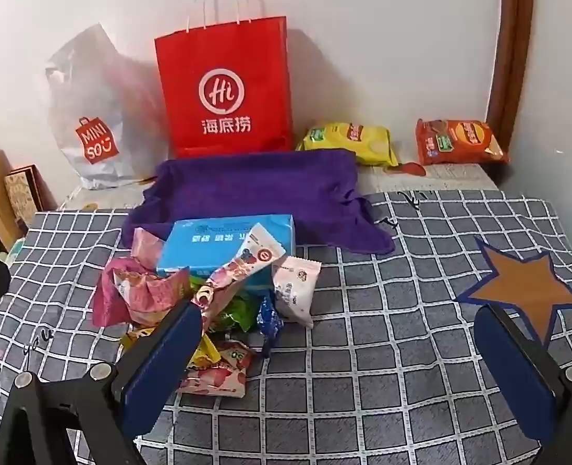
point (562, 169) depth from viewpoint: 41.3cm.
measured depth of point (250, 464): 22.1cm.
point (131, 28) depth from viewpoint: 52.1cm.
depth at point (231, 246): 35.2cm.
z offset point (464, 180) from point (245, 317): 21.2cm.
